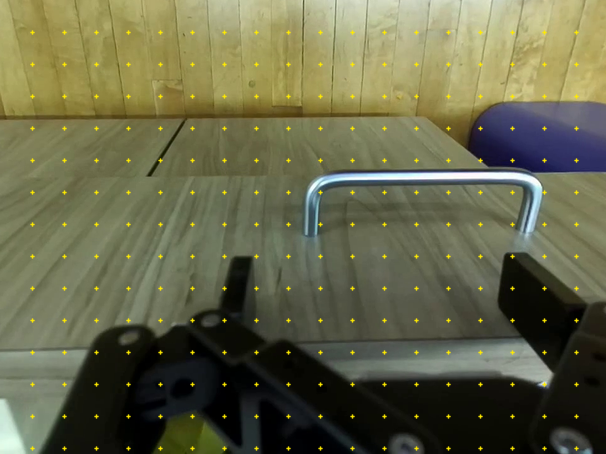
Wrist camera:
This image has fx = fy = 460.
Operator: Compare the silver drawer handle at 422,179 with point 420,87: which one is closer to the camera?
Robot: the silver drawer handle at 422,179
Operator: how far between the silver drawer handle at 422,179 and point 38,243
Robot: ~6.5 inches
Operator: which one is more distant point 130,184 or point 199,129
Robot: point 199,129
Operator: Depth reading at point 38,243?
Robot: ~7.8 inches
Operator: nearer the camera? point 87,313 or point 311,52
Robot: point 87,313
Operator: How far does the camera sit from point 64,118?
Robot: ~34.8 inches
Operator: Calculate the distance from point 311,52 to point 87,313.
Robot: ~31.4 inches
